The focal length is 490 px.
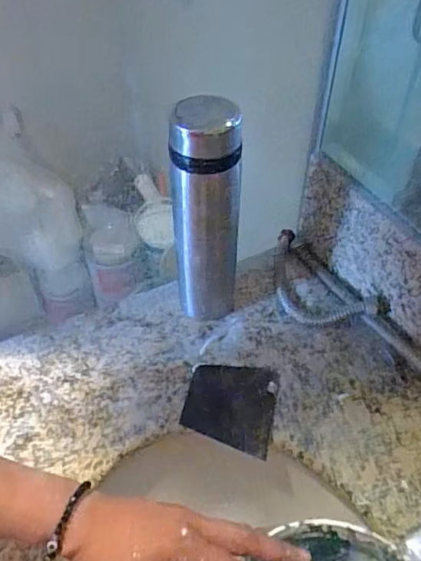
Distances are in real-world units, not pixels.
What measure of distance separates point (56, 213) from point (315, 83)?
3.403 feet

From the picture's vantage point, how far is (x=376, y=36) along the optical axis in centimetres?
70.8

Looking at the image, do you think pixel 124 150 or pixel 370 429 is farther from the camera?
pixel 124 150

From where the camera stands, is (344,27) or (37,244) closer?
(344,27)

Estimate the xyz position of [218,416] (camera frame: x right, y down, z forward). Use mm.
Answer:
(8, 148, 544)

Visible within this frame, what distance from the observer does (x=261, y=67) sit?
701 millimetres

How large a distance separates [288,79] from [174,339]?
0.428 metres

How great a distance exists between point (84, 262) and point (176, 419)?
1.101m

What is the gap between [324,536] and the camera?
0.430 m

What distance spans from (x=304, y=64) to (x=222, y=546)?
0.614 meters

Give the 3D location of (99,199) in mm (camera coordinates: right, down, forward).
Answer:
(-355, -259, 1548)

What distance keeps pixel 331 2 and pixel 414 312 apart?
37.9cm

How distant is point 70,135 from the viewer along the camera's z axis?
1324mm

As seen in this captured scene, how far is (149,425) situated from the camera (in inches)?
21.16

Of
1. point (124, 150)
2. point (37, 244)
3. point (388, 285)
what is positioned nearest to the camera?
point (388, 285)

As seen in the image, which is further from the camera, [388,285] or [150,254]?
[150,254]

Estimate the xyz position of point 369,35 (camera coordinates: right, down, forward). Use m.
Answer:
(0.227, -0.351, 0.698)

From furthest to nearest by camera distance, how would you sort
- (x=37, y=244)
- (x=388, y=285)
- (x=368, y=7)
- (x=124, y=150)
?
(x=37, y=244) → (x=124, y=150) → (x=368, y=7) → (x=388, y=285)

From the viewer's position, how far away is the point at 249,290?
673mm

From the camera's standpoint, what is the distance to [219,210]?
51.1cm

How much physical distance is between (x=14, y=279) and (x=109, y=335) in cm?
109.7

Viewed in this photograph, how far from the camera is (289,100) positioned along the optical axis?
2.576 ft

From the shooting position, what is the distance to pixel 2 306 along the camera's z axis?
62.50 inches
